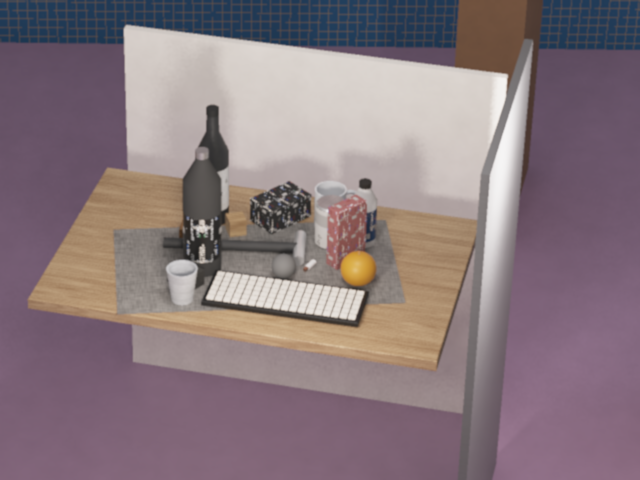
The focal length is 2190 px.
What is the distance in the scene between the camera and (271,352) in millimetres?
5837

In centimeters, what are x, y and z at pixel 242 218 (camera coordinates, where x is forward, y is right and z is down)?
(513.6, -18.2, -5.0)

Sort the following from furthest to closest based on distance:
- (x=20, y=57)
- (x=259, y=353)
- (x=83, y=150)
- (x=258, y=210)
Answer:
(x=20, y=57) > (x=83, y=150) > (x=259, y=353) > (x=258, y=210)

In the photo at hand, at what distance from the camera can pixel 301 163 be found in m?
5.499

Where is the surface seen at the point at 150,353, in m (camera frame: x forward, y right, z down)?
(5.932, -0.459, 0.307)

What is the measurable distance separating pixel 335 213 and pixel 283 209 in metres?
0.221

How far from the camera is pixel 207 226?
4926mm

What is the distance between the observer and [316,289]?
494.2 cm

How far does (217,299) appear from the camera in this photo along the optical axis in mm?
4896

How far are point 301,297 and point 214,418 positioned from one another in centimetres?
94.0

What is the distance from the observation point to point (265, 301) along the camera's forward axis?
16.074 ft

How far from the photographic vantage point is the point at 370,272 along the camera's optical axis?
16.231 ft

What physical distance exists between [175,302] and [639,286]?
189.2cm

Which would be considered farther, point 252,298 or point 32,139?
point 32,139

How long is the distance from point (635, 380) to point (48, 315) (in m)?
1.637

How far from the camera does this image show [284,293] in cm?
492.2

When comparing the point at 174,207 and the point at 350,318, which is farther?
the point at 174,207

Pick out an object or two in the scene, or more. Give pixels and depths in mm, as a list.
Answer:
- bottle (202, 214): 4906 mm
- cup (182, 281): 4858 mm
